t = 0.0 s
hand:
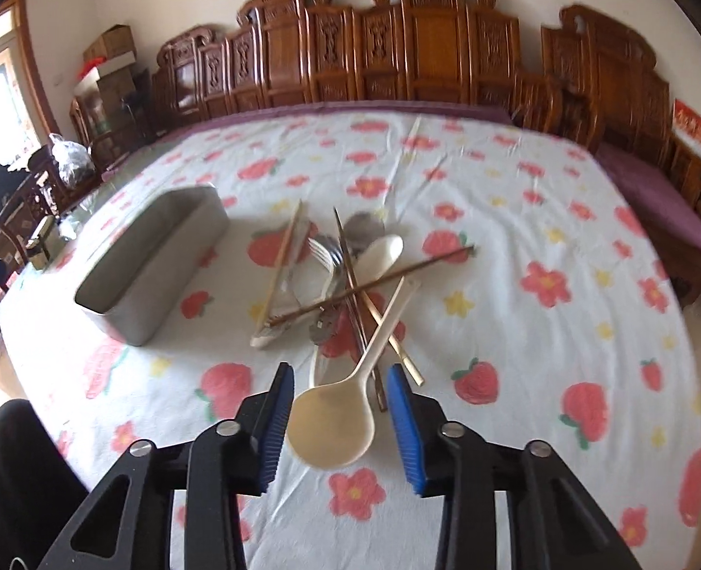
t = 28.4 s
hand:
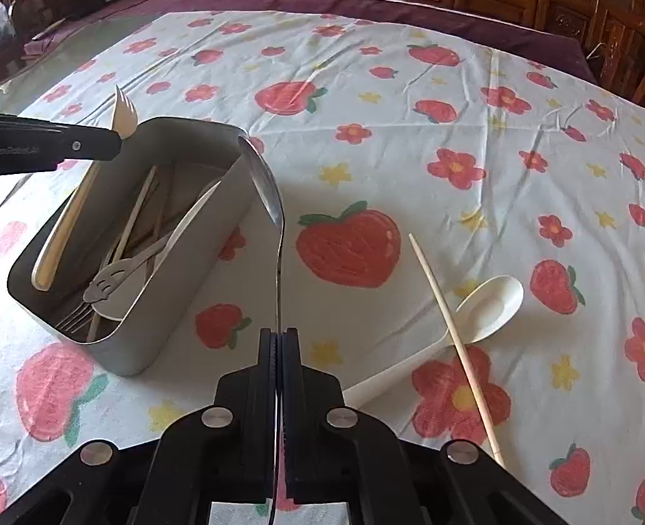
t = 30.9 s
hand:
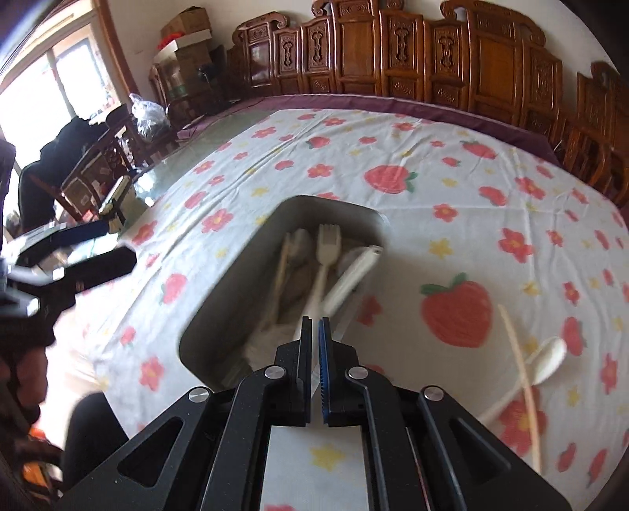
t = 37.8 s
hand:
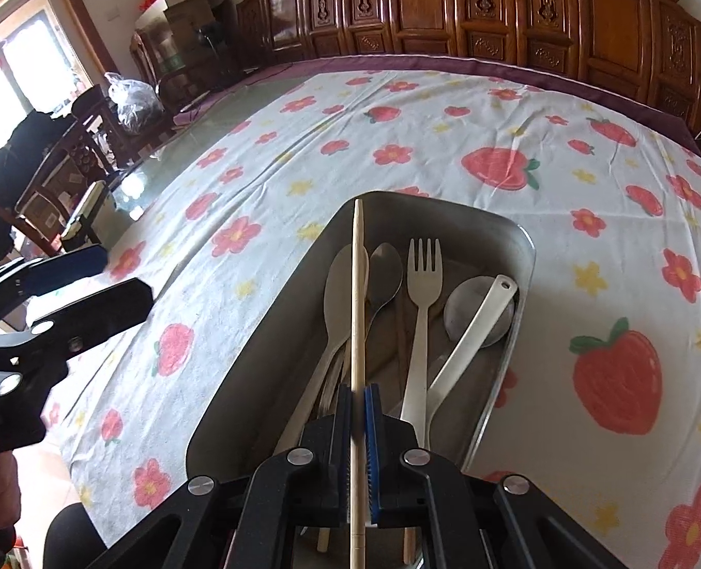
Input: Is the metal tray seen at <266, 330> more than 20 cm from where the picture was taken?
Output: no
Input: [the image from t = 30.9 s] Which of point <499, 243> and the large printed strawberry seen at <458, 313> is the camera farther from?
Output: Point <499, 243> is the farther one.
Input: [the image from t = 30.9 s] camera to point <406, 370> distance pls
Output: Depth: 18.4 cm.
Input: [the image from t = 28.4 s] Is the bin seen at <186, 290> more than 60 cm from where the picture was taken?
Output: no
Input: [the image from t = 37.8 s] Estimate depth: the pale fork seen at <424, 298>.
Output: Maybe 20.5 cm.
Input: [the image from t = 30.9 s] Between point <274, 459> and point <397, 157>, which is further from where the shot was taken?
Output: Point <397, 157> is further away.
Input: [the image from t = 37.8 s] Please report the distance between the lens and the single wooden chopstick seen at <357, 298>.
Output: Depth: 14.3 cm.
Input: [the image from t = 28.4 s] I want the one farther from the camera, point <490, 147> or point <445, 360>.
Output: I'd go with point <490, 147>.
